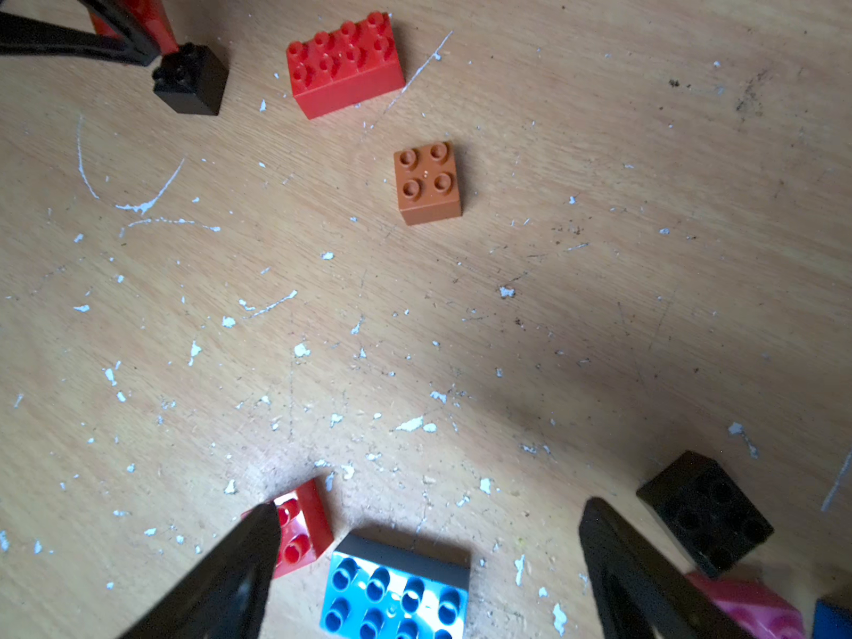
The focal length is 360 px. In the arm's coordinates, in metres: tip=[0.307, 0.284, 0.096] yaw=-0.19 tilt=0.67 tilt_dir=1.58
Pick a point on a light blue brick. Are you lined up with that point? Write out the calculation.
Light blue brick: pixel (395, 591)
Where the gripper would land if lowered vertically: (448, 458)
Gap right in the image ≈ -0.022 m
Gap up in the image ≈ -0.050 m
Image right, in the arm's axes = (cos(yaw), sin(yaw)) = (cos(-0.19), sin(-0.19)) = (0.982, -0.189)
Image up, in the arm's axes = (-sin(yaw), cos(yaw)) = (0.189, 0.982)
Move = gap right · image right + gap up · image up = -0.022 · (0.982, -0.189) + (-0.050) · (0.189, 0.982) = (-0.031, -0.045) m
New position = tip + move = (0.307, 0.284) + (-0.031, -0.045) = (0.276, 0.239) m
Distance to move = √((-0.031)² + (-0.045)²) = 0.055 m
Lined up (within 0.02 m)? 0.055 ≥ 0.02, so no
